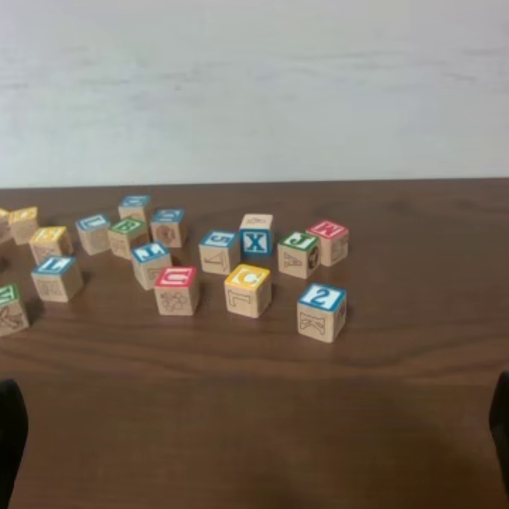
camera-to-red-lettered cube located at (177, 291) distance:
15in
